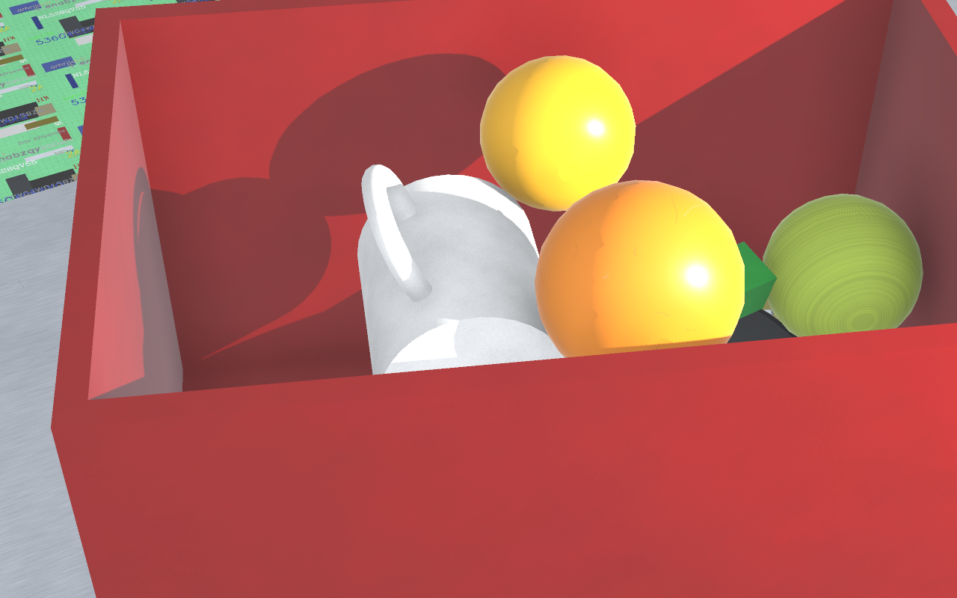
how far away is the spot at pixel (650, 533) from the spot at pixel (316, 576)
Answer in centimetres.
12.5 cm

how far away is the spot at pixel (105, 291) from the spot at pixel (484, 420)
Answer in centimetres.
15.4 cm

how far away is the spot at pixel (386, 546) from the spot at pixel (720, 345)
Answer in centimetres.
14.2 cm

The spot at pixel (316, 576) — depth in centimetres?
57.6 cm

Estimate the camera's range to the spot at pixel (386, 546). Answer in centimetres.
57.0 cm

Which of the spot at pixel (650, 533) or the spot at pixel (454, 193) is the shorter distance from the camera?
The spot at pixel (650, 533)

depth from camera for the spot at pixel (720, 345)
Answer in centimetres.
53.7 cm

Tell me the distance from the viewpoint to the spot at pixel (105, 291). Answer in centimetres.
57.8 cm

